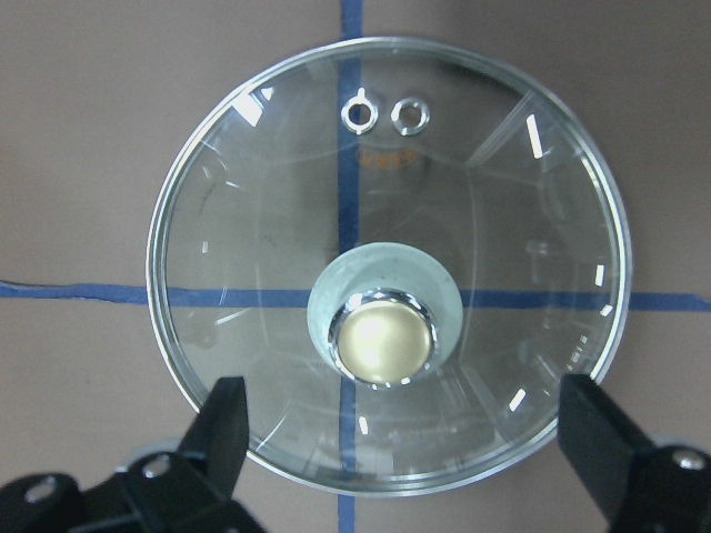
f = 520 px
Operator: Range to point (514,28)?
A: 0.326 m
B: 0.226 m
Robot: B
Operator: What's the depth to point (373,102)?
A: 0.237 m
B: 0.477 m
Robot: A
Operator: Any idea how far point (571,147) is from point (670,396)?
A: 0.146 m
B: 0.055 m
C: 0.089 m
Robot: A
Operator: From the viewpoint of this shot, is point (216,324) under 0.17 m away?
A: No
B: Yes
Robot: A
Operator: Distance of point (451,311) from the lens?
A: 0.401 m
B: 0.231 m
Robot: B
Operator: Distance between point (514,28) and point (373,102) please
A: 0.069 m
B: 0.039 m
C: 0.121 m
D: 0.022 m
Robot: A
